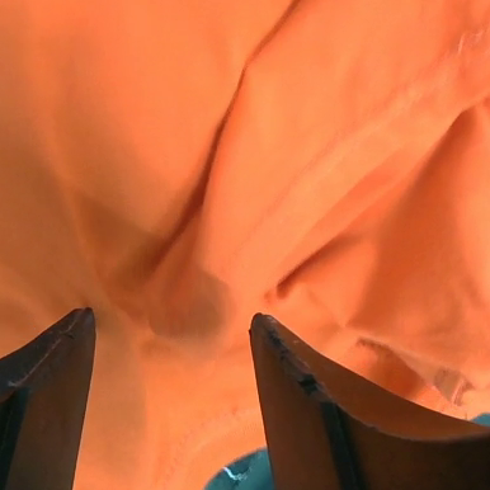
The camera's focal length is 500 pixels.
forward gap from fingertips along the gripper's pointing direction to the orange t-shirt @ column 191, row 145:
4.5 cm
